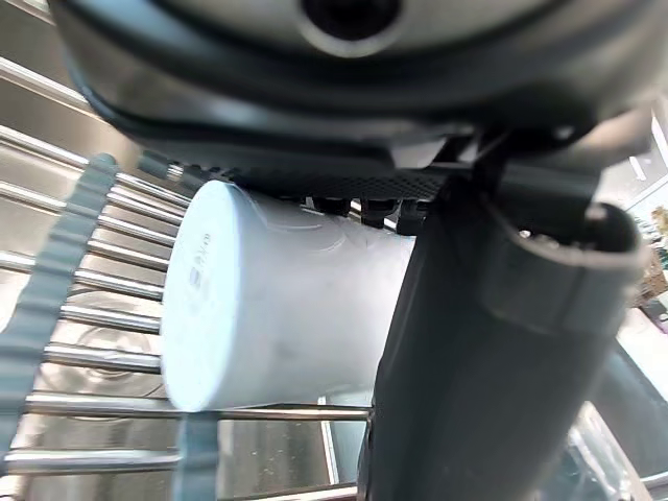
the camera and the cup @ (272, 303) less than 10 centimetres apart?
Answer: Yes
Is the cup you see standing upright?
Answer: No, it's on its side.
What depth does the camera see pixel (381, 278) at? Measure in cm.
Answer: 9.7 centimetres
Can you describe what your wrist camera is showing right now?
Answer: A white cup lies on its side on a rack of shiny metal bars, with its base turned toward the left. Dark gripper parts fill the top and right of the view. Below the rack is a metallic surface that looks like a sink.
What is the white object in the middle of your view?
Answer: It is a white cup.
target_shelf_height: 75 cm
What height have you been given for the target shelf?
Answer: The target shelf height is 75 cm.
